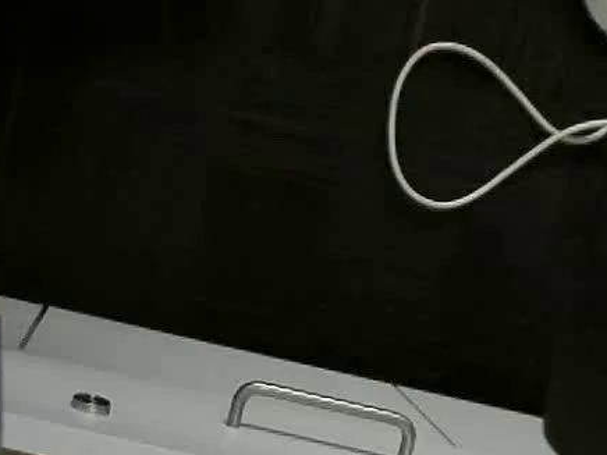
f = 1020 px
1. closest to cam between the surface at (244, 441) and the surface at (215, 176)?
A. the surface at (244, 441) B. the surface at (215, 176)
A
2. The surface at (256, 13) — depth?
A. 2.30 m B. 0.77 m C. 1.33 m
C
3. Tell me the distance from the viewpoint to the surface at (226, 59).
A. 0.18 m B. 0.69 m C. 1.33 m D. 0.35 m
C
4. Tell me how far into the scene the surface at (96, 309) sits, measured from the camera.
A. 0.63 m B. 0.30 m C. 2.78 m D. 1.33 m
D
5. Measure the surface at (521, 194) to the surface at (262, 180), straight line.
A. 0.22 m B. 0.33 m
B
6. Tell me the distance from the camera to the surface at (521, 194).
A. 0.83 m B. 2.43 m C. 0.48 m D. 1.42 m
D
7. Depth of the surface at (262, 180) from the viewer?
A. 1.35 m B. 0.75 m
A
